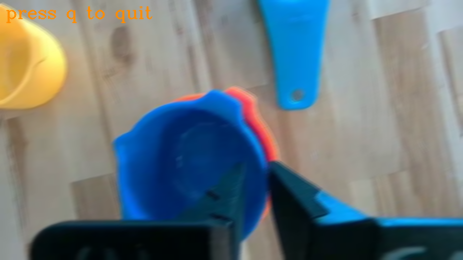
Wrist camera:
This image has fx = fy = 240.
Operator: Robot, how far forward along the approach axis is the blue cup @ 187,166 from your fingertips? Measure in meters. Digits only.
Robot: 0.045
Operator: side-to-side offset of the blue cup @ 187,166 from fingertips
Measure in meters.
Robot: left by 0.044
